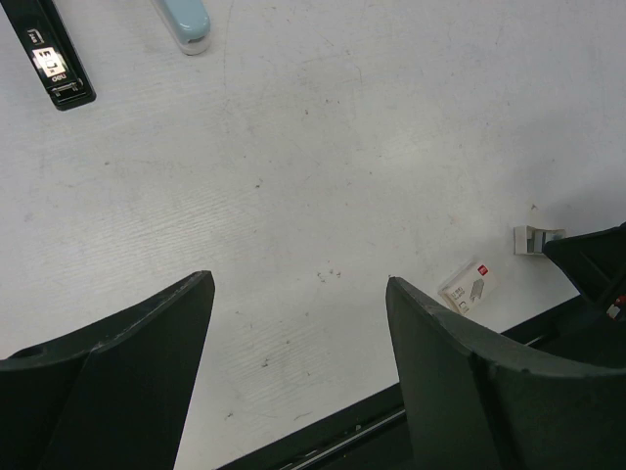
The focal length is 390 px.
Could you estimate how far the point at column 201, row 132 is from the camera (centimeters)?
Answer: 33.5 centimetres
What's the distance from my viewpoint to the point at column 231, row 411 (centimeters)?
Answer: 32.0 centimetres
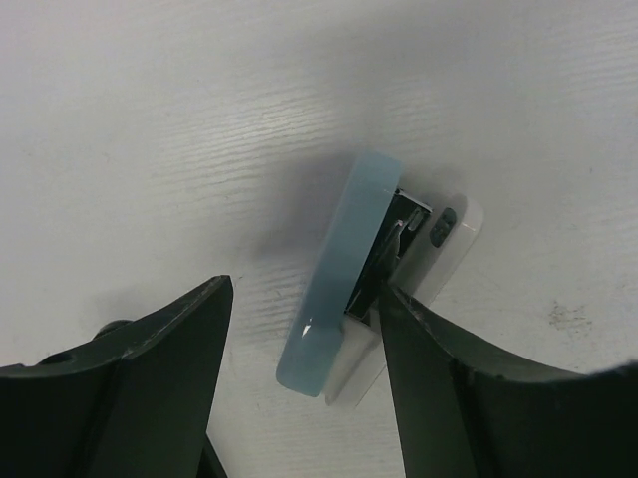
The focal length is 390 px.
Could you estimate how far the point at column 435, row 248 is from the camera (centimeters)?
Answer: 14.1 centimetres
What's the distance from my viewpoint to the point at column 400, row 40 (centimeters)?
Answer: 14.5 centimetres
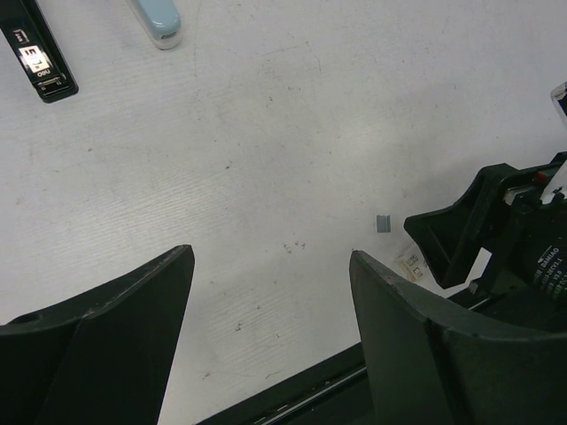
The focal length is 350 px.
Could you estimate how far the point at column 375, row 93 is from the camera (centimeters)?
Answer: 38.5 centimetres
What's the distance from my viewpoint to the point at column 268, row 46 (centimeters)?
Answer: 36.2 centimetres
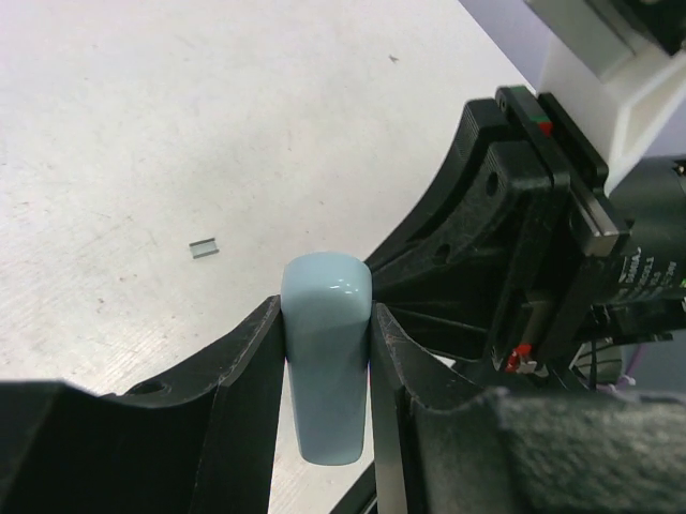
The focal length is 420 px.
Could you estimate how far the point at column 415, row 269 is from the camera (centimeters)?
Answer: 16.3 centimetres
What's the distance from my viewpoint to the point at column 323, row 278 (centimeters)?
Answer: 12.2 centimetres
